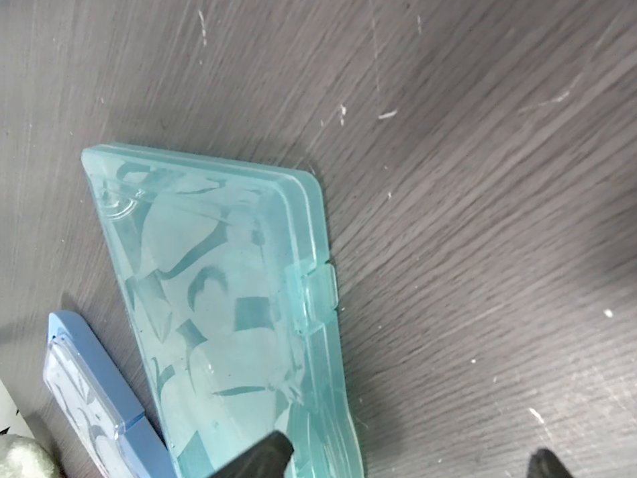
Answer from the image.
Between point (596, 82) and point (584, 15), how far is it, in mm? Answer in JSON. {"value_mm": 14}
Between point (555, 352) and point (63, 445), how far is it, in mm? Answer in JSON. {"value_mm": 707}
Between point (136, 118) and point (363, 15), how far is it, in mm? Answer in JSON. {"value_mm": 155}
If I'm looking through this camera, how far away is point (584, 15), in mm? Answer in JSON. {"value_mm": 87}
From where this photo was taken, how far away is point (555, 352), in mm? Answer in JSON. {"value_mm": 121}
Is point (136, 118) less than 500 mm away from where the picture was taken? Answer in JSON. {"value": true}
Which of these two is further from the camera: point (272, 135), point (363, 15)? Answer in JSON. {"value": "point (272, 135)"}
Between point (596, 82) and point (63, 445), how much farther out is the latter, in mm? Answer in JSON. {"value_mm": 588}
